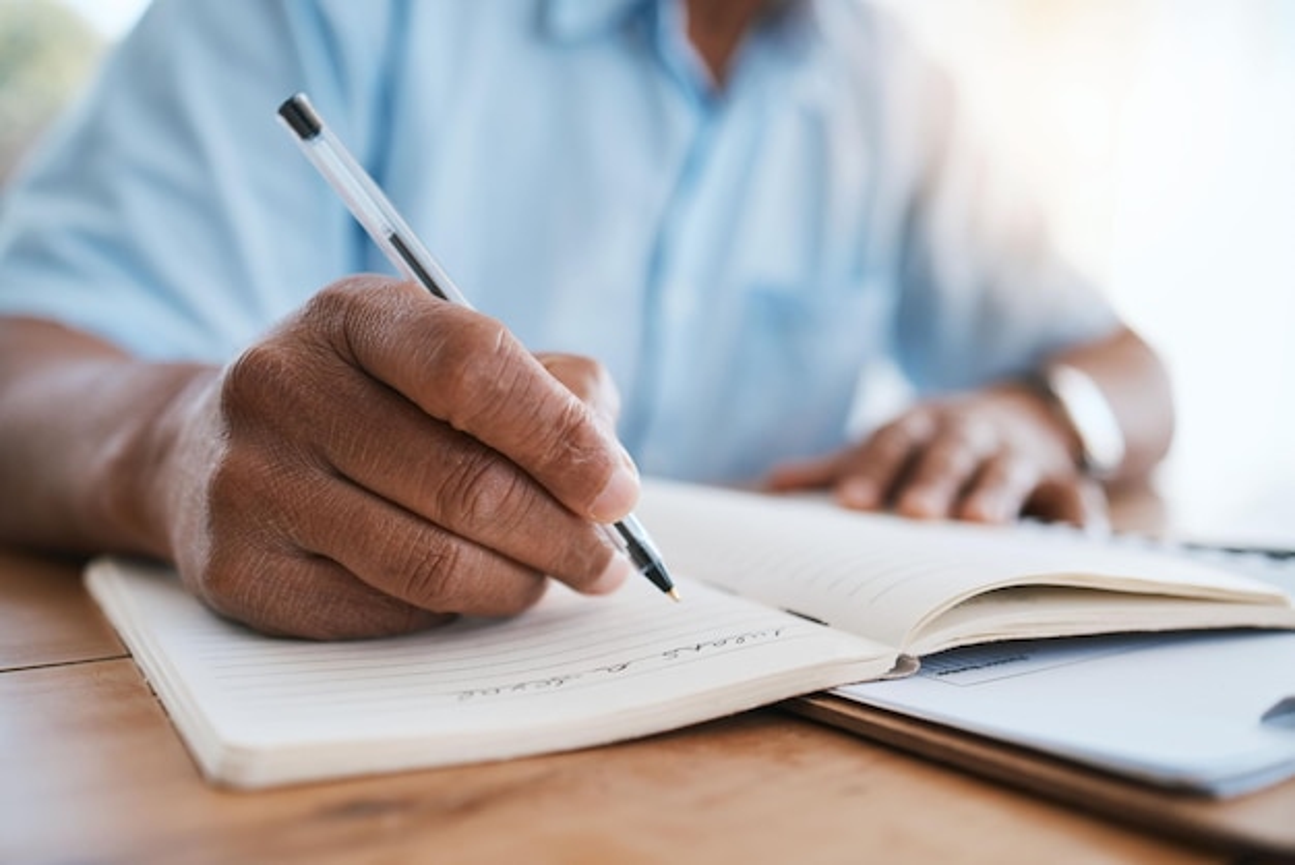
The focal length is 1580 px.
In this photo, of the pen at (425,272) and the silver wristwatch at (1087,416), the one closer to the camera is the pen.
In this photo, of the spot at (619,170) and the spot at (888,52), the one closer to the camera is the spot at (619,170).
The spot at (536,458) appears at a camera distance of 333 millimeters.
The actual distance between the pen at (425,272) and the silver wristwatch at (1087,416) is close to 419 millimeters.
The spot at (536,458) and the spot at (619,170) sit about 370 millimeters from each other.
